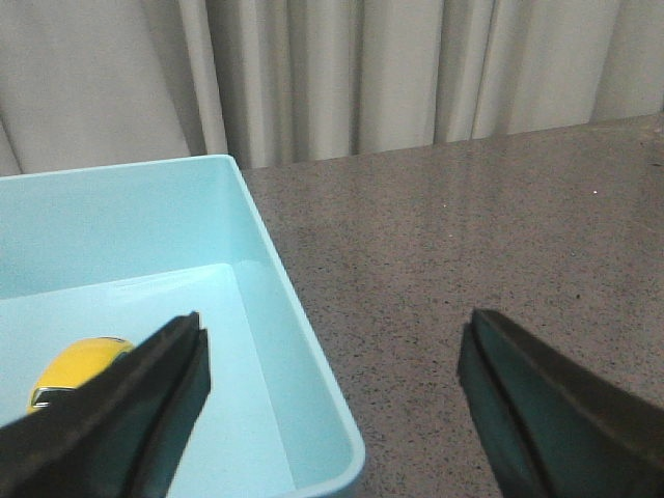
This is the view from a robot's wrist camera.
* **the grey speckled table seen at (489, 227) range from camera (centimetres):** 51.9
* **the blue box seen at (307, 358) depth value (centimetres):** 21.3
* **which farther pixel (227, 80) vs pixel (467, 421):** pixel (227, 80)
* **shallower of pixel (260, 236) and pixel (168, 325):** pixel (168, 325)
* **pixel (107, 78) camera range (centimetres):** 55.9
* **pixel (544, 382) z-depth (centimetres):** 7.9
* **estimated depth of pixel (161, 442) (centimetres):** 8.8
